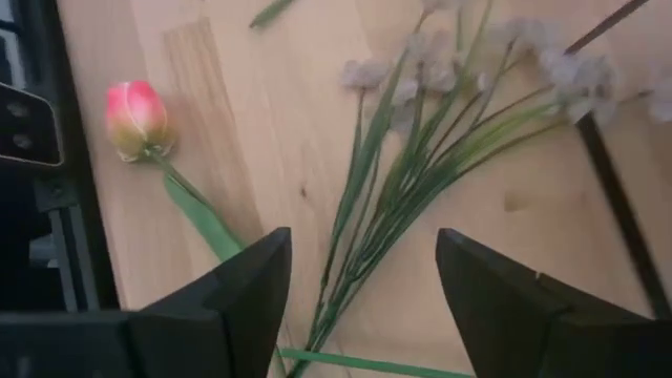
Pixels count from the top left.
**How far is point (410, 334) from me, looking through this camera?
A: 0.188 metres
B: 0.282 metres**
A: 0.188 metres

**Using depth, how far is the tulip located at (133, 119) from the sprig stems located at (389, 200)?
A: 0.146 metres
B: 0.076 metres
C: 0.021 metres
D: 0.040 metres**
A: 0.146 metres

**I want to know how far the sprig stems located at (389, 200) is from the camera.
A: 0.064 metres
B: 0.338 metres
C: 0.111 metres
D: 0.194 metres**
D: 0.194 metres

